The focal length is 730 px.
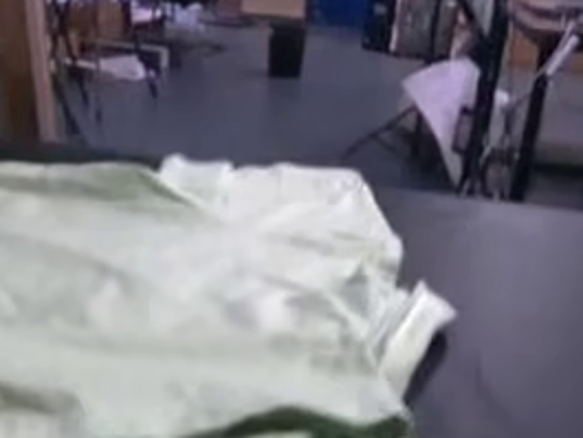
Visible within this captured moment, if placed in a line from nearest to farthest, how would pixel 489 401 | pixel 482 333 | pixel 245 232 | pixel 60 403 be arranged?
pixel 60 403
pixel 489 401
pixel 482 333
pixel 245 232

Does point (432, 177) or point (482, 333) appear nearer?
point (482, 333)

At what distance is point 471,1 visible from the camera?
365.2 cm

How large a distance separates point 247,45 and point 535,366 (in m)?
6.30

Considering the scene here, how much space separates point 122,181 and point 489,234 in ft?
0.88

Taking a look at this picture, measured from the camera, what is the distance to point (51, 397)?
263 millimetres

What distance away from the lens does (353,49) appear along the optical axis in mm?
6477

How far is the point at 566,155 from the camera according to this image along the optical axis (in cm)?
354.5

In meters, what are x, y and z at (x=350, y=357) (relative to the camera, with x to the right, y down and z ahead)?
(0.024, 0.058, 0.303)

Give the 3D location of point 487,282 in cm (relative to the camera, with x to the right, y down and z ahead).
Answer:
(11.9, 4.0, 45.6)

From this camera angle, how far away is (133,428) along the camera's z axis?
0.25m

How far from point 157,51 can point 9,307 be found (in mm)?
5306

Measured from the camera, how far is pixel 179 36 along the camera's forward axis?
6336mm

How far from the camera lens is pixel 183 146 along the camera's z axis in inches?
141.83

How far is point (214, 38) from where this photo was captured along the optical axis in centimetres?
647.8

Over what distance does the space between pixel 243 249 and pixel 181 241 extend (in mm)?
40

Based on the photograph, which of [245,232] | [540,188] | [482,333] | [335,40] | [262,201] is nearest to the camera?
[482,333]

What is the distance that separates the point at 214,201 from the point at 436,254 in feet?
0.53

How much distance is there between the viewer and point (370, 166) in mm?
3404

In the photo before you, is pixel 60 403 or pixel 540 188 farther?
pixel 540 188

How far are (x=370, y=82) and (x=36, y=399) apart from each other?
5.10m

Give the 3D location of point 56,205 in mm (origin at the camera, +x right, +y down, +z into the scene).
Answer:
(-167, -9, 503)
